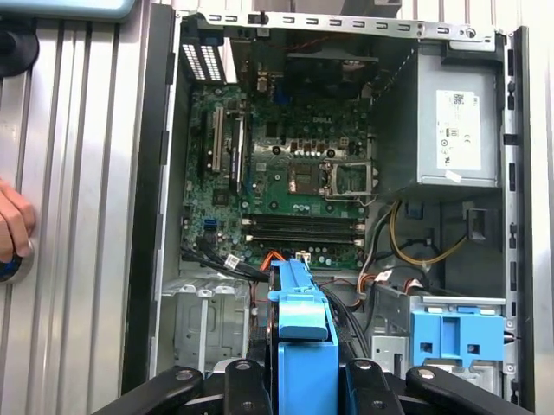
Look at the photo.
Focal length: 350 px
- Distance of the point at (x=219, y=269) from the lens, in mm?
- About 396 mm
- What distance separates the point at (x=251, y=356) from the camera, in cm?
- About 12.4 cm
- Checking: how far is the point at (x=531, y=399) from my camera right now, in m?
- About 0.297 m
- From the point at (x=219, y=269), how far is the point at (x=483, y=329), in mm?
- About 269 mm
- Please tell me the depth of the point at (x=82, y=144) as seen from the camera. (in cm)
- About 48.0 cm
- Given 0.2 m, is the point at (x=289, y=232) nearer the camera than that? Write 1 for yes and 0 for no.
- 0
